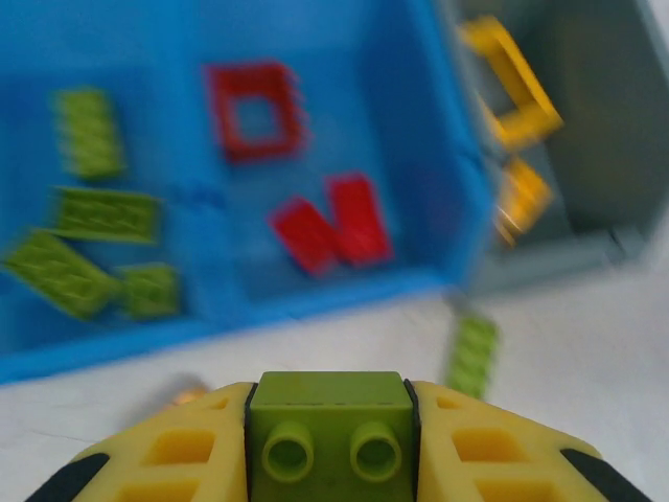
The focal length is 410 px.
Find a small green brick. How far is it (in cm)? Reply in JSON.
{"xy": [330, 403], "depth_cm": 7.4}
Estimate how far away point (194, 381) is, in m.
0.28
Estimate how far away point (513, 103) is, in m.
0.36
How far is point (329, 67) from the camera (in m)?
0.35
